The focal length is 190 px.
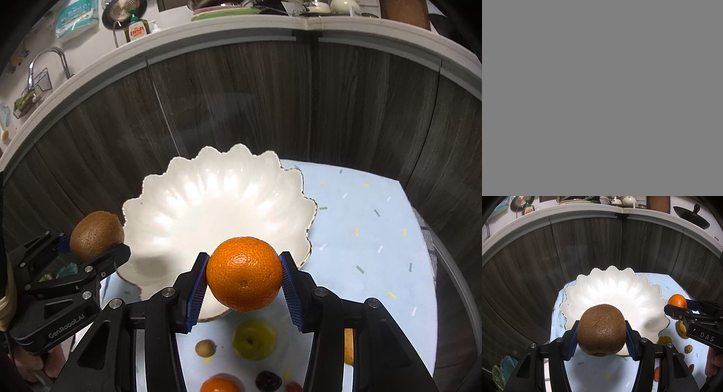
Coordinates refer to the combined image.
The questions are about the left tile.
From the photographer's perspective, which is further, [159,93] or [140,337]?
[159,93]

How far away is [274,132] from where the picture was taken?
54.5 cm

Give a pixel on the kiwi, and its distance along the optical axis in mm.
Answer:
[97, 235], 118 mm

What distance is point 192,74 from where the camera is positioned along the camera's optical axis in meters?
0.344

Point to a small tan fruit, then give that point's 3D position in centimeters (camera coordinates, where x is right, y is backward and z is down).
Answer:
[205,347], at (-4.3, -16.4, 15.8)

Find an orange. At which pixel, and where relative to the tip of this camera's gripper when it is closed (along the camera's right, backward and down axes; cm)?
[245, 277], offset (0.0, 3.9, -0.1)

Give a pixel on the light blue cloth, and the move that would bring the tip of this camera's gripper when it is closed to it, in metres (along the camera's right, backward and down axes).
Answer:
(368, 229), offset (0.196, -0.117, -0.002)

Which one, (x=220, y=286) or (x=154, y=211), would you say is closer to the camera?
(x=220, y=286)

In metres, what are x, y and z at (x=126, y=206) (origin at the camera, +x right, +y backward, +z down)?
(-0.189, -0.259, -0.003)

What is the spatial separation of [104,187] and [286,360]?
58.7cm

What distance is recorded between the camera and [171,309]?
0.212 feet

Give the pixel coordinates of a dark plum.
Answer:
[268,380]

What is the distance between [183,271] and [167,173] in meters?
0.175

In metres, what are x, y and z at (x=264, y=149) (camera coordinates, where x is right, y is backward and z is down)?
(0.068, -0.578, -0.187)

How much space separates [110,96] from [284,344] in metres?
0.563

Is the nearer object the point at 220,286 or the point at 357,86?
the point at 220,286

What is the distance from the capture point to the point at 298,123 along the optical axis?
1.811 feet

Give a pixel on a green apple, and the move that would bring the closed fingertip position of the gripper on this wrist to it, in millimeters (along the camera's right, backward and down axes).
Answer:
(255, 339), offset (10, -19, 92)

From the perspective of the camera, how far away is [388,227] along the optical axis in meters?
0.237

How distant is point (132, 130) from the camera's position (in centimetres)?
37.6

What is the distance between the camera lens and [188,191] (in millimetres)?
330

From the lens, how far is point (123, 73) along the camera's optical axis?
0.269 metres

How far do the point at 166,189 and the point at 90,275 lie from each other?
23.9 cm
